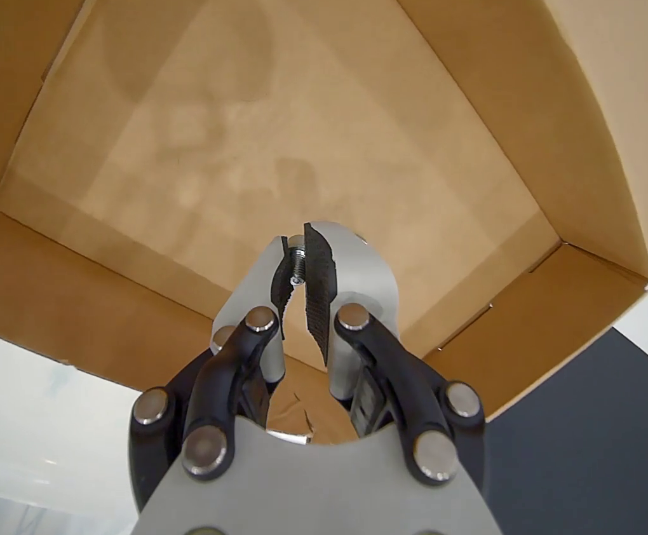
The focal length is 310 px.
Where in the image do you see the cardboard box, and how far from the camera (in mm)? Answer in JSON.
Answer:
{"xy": [345, 109], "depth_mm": 151}

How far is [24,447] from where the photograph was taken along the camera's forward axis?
248mm

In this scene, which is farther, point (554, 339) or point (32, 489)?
point (32, 489)

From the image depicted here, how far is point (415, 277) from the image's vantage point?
0.716ft

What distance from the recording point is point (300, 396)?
20.9cm

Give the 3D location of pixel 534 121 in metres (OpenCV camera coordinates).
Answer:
(0.099, -0.069, 0.136)

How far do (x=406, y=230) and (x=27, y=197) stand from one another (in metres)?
0.206

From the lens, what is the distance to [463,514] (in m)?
0.054

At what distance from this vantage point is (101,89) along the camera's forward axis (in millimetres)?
127

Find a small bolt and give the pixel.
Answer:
(295, 264)

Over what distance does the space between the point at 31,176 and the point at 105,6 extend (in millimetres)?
87

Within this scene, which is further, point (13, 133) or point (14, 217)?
point (14, 217)

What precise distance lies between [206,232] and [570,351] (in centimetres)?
24.1

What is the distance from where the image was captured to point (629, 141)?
123 millimetres

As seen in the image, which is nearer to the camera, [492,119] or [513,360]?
[492,119]

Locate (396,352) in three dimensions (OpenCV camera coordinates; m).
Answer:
(0.017, 0.022, 0.078)

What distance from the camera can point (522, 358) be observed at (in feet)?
0.702

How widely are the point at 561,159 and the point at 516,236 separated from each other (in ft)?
0.260

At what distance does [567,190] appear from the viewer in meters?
0.165
